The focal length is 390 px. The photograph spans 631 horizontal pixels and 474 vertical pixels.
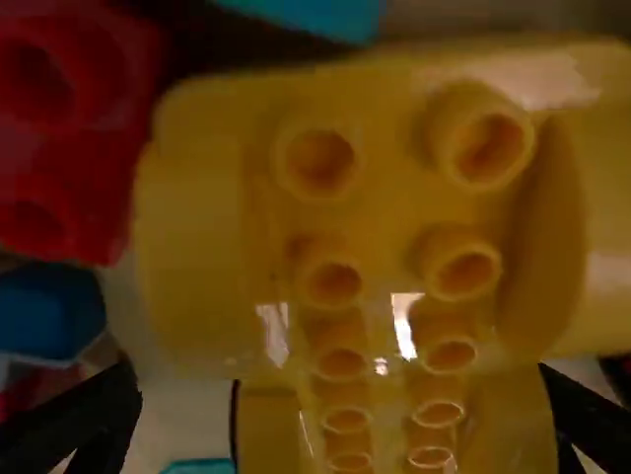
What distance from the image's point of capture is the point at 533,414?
2.57 inches

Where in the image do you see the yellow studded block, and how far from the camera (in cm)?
(394,212), 4.8 cm

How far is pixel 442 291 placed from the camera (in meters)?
0.051

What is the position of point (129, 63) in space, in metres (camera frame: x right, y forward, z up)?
(-0.021, 0.042, 0.019)

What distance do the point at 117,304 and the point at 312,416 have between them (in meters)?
0.049

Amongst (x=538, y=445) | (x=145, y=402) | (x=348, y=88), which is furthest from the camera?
(x=145, y=402)

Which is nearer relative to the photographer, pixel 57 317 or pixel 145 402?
pixel 57 317

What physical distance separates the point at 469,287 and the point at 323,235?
21mm

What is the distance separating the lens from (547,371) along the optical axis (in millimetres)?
82

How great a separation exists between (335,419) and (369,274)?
3.2 cm

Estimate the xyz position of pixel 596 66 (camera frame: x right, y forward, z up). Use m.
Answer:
(0.029, 0.041, 0.019)

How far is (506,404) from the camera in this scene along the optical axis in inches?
2.55

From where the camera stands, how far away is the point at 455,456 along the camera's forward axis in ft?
0.246

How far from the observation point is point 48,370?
8.1cm

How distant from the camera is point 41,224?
5.0cm

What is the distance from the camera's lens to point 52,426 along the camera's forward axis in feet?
0.216

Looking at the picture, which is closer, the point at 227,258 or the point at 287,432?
the point at 227,258

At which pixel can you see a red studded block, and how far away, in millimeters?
(74, 118), 41 millimeters
